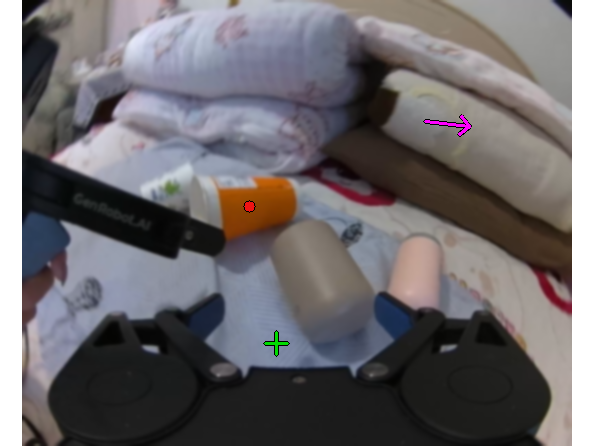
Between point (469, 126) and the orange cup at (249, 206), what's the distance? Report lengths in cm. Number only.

38.3

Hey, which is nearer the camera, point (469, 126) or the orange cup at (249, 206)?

orange cup at (249, 206)

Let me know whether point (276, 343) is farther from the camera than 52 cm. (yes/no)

no

